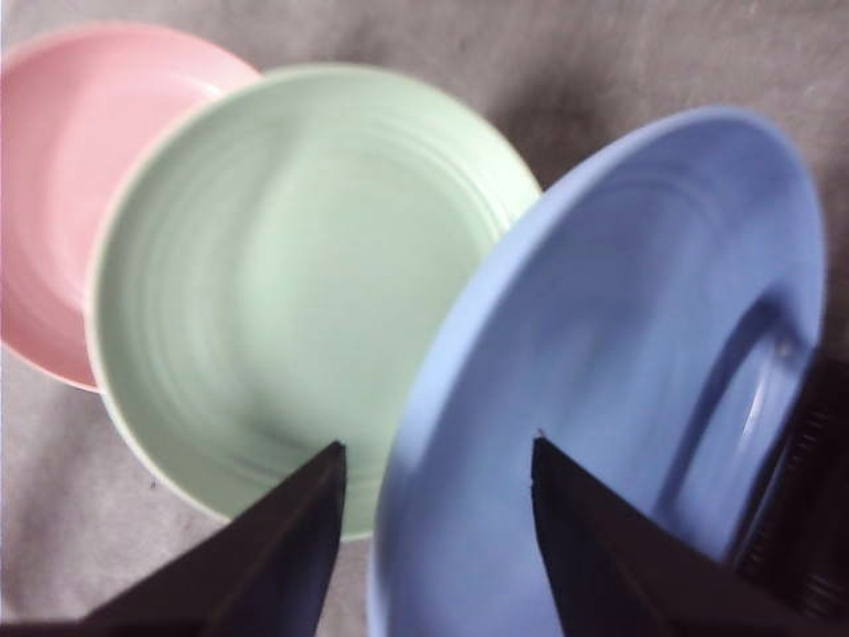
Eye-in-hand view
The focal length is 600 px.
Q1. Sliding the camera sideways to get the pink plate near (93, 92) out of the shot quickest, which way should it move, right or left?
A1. Right

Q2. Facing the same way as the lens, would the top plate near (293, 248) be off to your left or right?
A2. Left

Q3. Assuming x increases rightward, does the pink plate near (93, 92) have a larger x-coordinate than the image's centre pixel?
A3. No

